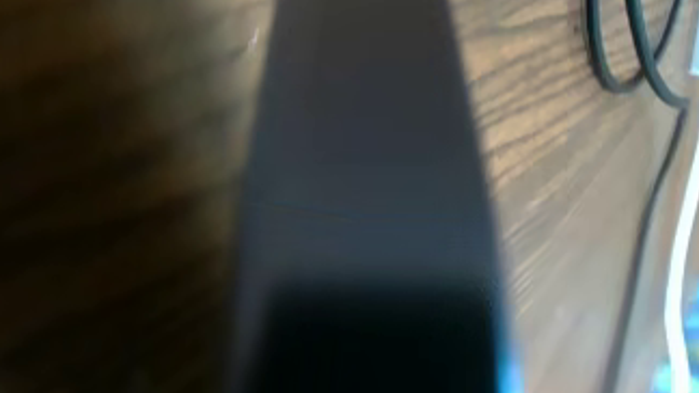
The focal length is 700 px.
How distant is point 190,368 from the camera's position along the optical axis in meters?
0.11

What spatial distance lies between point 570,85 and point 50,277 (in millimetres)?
202

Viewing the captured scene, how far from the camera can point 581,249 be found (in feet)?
1.02

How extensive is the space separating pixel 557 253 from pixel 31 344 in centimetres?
23.0

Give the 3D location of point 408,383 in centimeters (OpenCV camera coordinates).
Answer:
(0.4, 1.1, 4.3)

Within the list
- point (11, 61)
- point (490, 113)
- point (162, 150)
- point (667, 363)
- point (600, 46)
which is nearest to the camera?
point (11, 61)

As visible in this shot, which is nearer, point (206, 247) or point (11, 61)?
point (11, 61)

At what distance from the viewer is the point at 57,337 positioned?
0.302 ft

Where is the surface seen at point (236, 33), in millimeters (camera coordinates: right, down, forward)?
(-17, -25, 106)

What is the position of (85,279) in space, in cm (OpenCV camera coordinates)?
(-3.5, 1.1, 9.4)

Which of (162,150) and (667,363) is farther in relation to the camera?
(667,363)

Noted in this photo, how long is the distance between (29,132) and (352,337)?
0.185 feet

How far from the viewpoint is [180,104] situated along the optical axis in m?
0.10

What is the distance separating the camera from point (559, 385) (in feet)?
1.12

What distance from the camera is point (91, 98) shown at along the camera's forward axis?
0.09 metres

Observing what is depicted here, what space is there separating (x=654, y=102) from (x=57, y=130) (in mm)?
354

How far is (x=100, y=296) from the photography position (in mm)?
96

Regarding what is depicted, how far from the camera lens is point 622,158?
340 mm

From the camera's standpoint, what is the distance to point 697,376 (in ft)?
3.25

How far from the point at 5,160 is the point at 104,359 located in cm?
3.3

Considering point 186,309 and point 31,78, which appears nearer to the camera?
point 31,78

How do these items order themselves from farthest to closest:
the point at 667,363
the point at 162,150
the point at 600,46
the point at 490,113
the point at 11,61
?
the point at 667,363 → the point at 600,46 → the point at 490,113 → the point at 162,150 → the point at 11,61

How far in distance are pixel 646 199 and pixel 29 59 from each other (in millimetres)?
397
